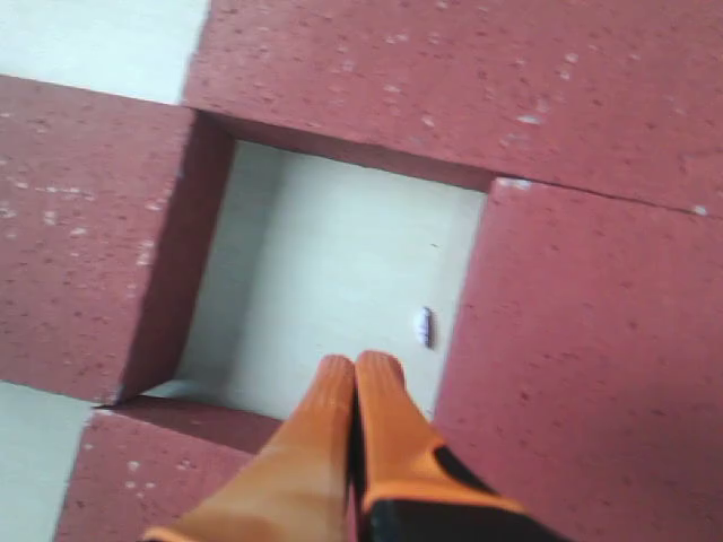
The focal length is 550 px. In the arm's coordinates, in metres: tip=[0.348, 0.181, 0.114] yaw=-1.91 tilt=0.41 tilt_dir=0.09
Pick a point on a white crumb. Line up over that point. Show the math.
White crumb: pixel (426, 328)
Where the gripper would land: (403, 322)
Offset right in the image ~ 0.010 m
Offset up in the image ~ -0.002 m
Image right, in the arm's axes = (cos(yaw), sin(yaw)) = (cos(-1.91), sin(-1.91)) = (-0.333, -0.943)
Image up, in the arm's axes = (-sin(yaw), cos(yaw)) = (0.943, -0.333)
Move = offset right * image right + offset up * image up = 0.010 * (-0.333, -0.943) + (-0.002) * (0.943, -0.333) = (-0.005, -0.009) m
Goal = tip + move = (0.348, 0.181) + (-0.005, -0.009) = (0.343, 0.172) m
Distance to move = sqrt((-0.005)**2 + (-0.009)**2) = 0.010 m
Already lined up (within 0.02 m)? 0.010 < 0.02, so yes
